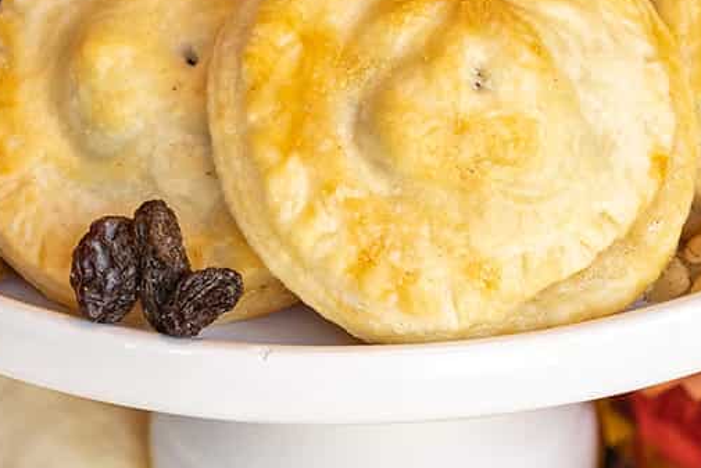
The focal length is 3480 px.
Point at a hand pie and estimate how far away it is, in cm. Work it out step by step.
Location: (453, 124)
Opposite edges: (215, 61), (691, 190)
Size in the image = sqrt((691 - 215)^2 + (190 - 61)^2) = 493 px
Actual size ≈ 6.3 cm
Depth = focal length * actual size / size in the image = 3480 * 6.3 / 493 = 44.5 cm
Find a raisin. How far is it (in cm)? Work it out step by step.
Location: (158, 257)
Opposite edges: (157, 202), (158, 331)
Size in the image = sqrt((158 - 157)^2 + (331 - 202)^2) = 129 px
Actual size ≈ 1.7 cm
Depth = focal length * actual size / size in the image = 3480 * 1.7 / 129 = 45.9 cm
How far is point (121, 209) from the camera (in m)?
0.464
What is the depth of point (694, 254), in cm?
46.5
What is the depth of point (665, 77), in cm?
45.5
